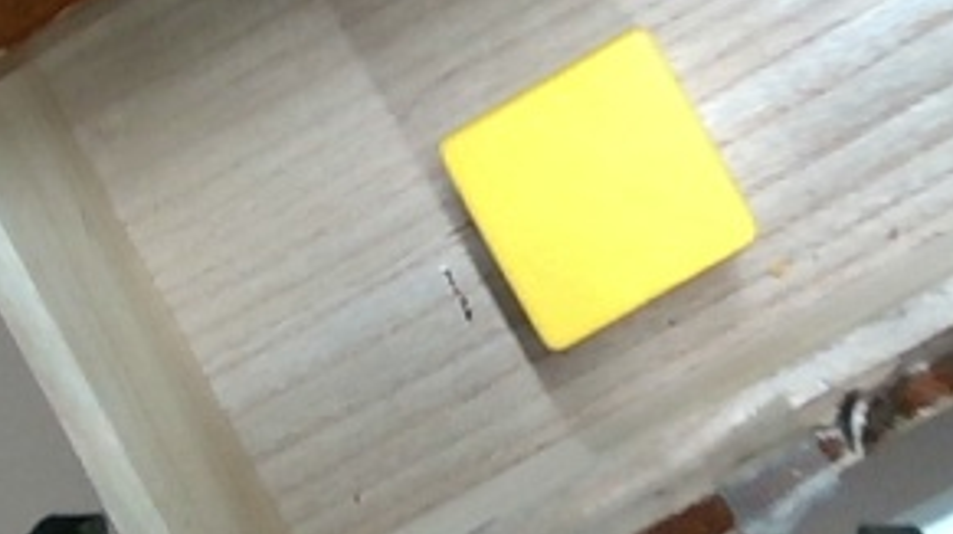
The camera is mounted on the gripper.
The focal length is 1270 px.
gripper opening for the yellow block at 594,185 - 0.048 meters
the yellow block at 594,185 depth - 0.255 meters
